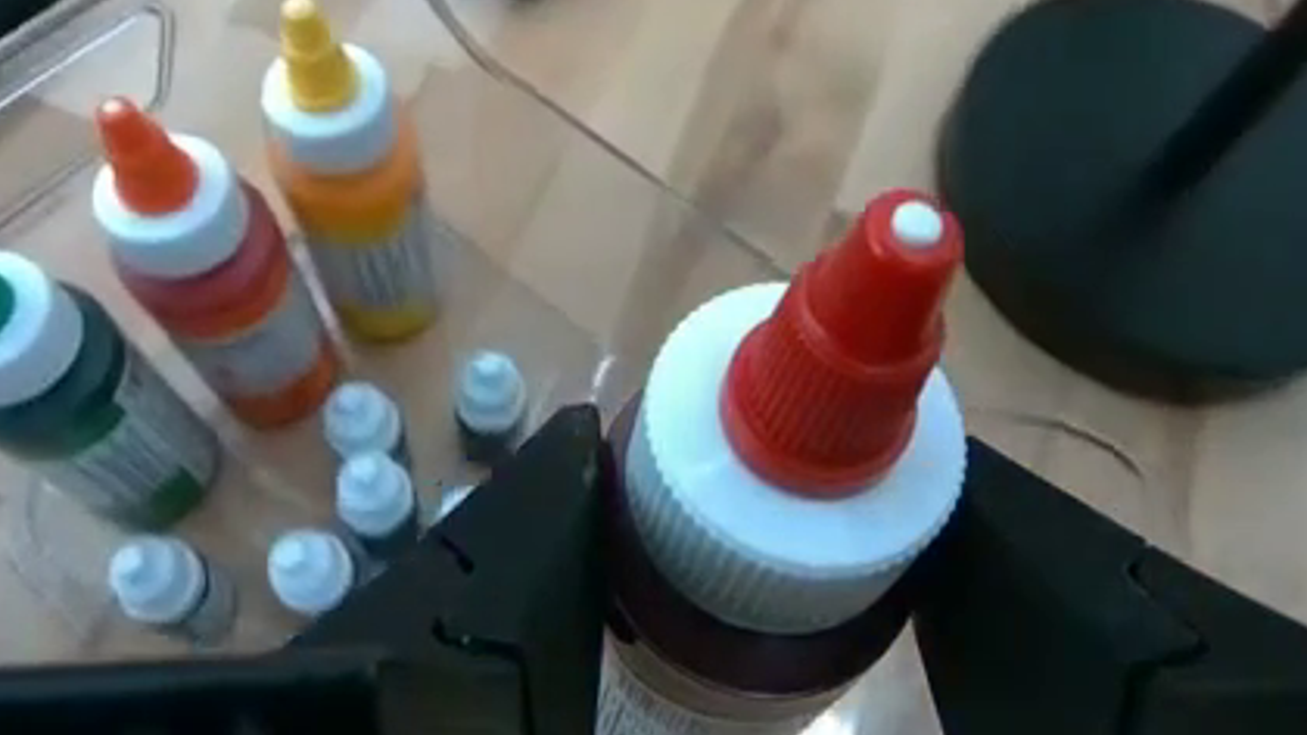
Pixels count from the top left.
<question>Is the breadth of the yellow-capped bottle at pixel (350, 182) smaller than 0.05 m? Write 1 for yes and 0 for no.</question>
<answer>1</answer>
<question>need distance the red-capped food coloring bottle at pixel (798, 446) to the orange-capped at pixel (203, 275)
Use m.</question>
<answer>about 0.171 m</answer>
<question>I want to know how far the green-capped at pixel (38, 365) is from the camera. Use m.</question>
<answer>about 0.192 m</answer>
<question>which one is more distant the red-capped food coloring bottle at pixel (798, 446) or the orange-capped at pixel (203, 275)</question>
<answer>the orange-capped</answer>
